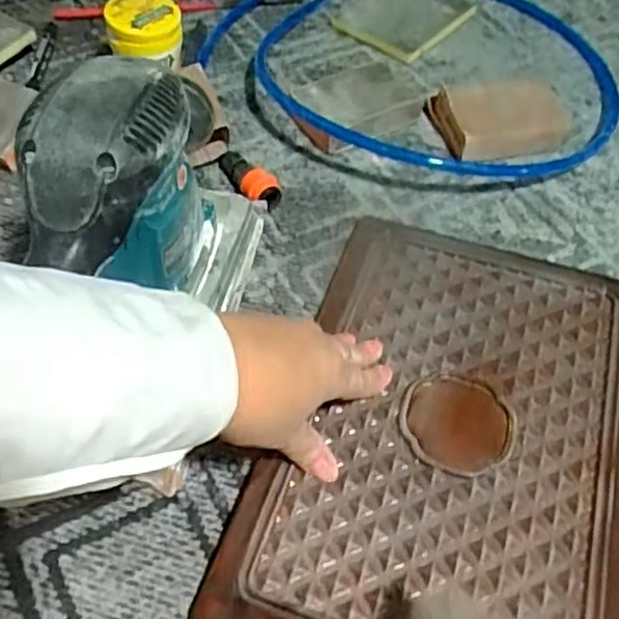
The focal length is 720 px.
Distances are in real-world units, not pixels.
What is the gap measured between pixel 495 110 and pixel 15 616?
1.629 ft

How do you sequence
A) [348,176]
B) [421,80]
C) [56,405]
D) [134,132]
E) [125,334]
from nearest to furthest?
[56,405]
[125,334]
[134,132]
[348,176]
[421,80]

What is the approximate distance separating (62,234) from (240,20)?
0.48 metres

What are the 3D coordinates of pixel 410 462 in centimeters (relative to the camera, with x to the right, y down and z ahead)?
(5.9, 9.0, 42.5)

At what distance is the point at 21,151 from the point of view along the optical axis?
0.34 meters

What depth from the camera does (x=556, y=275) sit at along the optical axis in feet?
1.70

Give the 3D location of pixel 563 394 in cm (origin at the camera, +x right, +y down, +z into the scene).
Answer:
(15.9, 5.3, 45.6)

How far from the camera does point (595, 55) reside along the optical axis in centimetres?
72.3

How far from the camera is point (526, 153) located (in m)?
0.61

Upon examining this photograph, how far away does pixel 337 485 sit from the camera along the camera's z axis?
0.41 metres

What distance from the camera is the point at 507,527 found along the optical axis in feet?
1.32

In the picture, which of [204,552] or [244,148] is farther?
[244,148]

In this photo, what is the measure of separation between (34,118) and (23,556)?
235mm

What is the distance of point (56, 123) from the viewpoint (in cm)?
33.8

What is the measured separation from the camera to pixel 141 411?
26.5cm

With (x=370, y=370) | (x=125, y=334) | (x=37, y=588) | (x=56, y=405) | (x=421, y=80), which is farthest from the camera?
(x=421, y=80)

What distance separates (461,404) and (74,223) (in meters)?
0.26

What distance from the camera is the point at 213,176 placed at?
23.30 inches

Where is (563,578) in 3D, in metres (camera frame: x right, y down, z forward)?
(0.134, 0.141, 0.387)

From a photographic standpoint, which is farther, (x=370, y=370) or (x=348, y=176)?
(x=348, y=176)

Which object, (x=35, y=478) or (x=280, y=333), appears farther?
(x=280, y=333)

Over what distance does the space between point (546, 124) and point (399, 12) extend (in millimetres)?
244

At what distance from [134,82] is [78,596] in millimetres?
272
